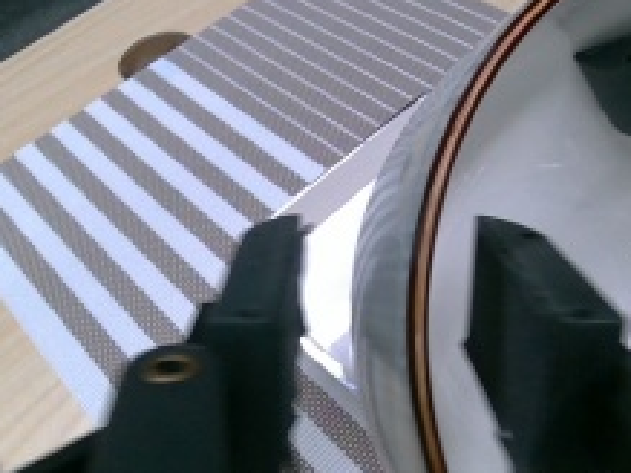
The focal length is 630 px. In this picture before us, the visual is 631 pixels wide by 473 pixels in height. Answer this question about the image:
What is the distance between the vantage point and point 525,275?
0.261 ft

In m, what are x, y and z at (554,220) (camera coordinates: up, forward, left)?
(0.004, 0.139, -0.054)

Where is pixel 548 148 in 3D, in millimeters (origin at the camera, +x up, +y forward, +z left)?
(18, 128, -49)

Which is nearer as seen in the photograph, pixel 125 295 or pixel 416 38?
pixel 125 295

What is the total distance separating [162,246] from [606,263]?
0.200 metres

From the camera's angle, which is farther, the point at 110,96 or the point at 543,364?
the point at 110,96

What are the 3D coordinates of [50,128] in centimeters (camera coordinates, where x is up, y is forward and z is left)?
(6.1, 35.5, 14.8)

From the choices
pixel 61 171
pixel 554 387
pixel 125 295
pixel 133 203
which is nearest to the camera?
pixel 554 387

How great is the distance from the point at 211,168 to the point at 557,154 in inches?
8.41

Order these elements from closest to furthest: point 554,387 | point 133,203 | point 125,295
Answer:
point 554,387
point 125,295
point 133,203

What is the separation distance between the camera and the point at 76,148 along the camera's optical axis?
0.340 m

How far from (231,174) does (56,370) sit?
0.393ft

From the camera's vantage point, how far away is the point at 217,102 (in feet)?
1.135

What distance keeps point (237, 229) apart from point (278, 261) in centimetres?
20.2

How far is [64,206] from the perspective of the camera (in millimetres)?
317

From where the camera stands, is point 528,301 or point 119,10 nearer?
point 528,301

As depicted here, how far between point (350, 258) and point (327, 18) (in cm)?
17.6

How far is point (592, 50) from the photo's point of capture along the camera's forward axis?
12.0cm

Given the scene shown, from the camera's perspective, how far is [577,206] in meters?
0.141

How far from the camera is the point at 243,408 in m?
0.078

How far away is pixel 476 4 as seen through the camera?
36.5cm

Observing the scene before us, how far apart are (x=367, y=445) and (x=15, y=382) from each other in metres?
0.148

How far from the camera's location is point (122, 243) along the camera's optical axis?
297mm
